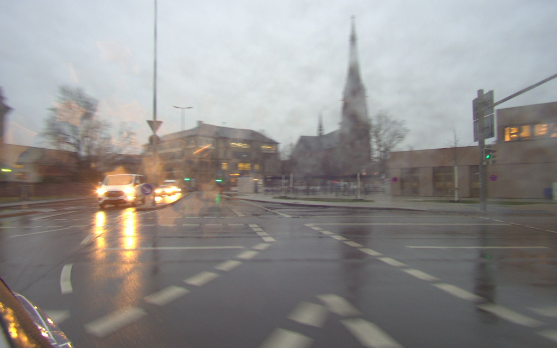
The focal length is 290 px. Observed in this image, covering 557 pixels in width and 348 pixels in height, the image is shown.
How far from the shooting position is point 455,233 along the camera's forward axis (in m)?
27.4

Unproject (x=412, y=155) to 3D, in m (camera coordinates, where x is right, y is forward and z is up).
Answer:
(13.56, 29.90, 1.77)

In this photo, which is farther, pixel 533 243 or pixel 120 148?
pixel 120 148

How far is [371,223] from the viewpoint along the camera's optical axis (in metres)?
9.62

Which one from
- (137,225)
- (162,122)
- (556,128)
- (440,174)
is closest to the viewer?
(137,225)

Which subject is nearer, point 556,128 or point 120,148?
point 556,128

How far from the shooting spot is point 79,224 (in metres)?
9.59

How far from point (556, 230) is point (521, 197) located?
3.24 metres

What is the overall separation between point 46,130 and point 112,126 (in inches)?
507

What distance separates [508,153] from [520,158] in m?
0.88

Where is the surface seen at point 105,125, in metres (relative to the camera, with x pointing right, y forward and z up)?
(-38.14, 64.38, 10.33)

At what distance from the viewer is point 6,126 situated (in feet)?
172

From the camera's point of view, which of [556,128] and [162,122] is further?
[556,128]

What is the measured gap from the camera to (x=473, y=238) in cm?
2646

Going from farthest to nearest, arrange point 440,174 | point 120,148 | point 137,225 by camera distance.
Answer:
point 120,148
point 440,174
point 137,225

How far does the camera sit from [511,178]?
81.8 feet

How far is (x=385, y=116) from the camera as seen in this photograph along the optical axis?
7443 cm

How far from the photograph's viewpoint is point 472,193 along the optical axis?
88.3 ft

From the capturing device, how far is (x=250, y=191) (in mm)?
50966

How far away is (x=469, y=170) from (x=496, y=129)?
13429 mm

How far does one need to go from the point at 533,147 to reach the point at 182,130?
38948mm

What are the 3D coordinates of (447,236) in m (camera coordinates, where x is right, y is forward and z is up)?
(15.91, 27.92, -5.68)

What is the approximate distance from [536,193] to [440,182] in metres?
6.97
